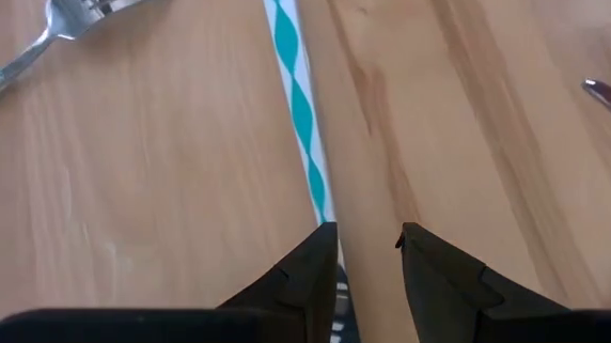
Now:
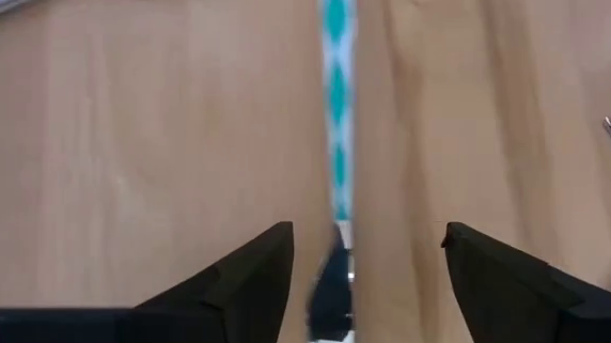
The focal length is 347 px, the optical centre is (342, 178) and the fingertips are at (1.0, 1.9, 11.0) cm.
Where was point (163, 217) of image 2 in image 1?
[157, 272]
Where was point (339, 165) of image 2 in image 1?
[314, 184]
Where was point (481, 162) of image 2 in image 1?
[463, 151]
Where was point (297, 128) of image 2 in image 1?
[270, 159]
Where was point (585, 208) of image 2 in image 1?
[585, 177]
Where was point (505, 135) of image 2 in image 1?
[483, 118]
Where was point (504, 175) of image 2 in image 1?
[491, 157]
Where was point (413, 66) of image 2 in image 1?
[373, 71]
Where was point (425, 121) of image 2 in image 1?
[396, 122]
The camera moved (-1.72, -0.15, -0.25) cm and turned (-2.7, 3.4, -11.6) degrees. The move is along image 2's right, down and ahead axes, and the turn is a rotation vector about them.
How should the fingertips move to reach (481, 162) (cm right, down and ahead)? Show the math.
Match in image 1: (463, 151)
Lens distortion: small
Corrected for the turn = (463, 151) rotated by (2.7, -3.4, 11.6) degrees = (445, 158)
Disparity in x = 445 - 481 = -36 px
Pixels from centre = 445 - 342 = 103 px
Depth = (focal length * move right - pixels from centre * move ahead) / disparity = (347 * (-1.72) - 103 * (-0.25)) / (-36) = (-596.84 - (-25.75)) / (-36) = -571.09 / (-36) = 15.9 cm
Right of the camera = (x - centre x) * depth / focal length = (481 - 342) * 15.9 / 347 = 6.4 cm
Down from the camera = (y - centre y) * depth / focal length = (162 - 178) * 15.9 / 347 = -0.7 cm
Offset = (right, down, depth) - fingertips = (6.4, -0.7, 15.9) - (1.0, 1.9, 11.0) = (5.4, -2.6, 4.9) cm
Would the fingertips close on that exact spot? no
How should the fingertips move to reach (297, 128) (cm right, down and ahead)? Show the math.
Match in image 1: (270, 159)
Lens distortion: small
Corrected for the turn = (270, 159) rotated by (2.7, -3.4, 11.6) degrees = (255, 126)
Disparity in x = 255 - 297 = -42 px
Pixels from centre = 255 - 342 = -87 px
Depth = (focal length * move right - pixels from centre * move ahead) / disparity = (347 * (-1.72) - (-87) * (-0.25)) / (-42) = (-596.84 - 21.75) / (-42) = -618.59 / (-42) = 14.7 cm
Right of the camera = (x - centre x) * depth / focal length = (297 - 342) * 14.7 / 347 = -1.9 cm
Down from the camera = (y - centre y) * depth / focal length = (128 - 178) * 14.7 / 347 = -2.1 cm
Offset = (right, down, depth) - fingertips = (-1.9, -2.1, 14.7) - (1.0, 1.9, 11.0) = (-2.9, -4.0, 3.7) cm
Would the fingertips close on that exact spot? no
